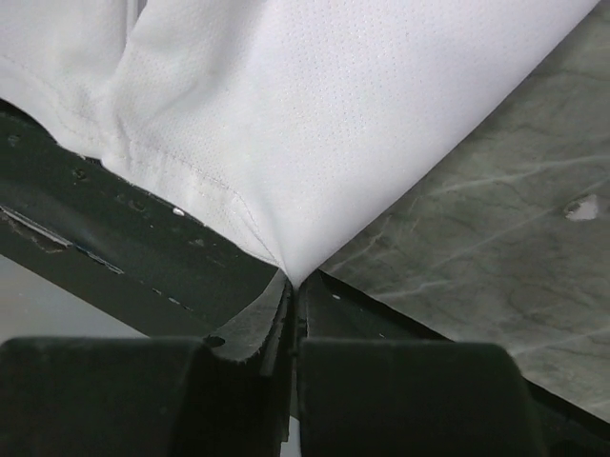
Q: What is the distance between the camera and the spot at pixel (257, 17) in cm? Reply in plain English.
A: The distance from the camera to the spot at pixel (257, 17) is 10.1 centimetres.
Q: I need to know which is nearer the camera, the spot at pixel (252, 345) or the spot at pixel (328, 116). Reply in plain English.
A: Between the spot at pixel (252, 345) and the spot at pixel (328, 116), the one that comes first in depth is the spot at pixel (252, 345).
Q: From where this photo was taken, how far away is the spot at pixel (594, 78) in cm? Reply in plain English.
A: The camera is separated from the spot at pixel (594, 78) by 8.8 centimetres.
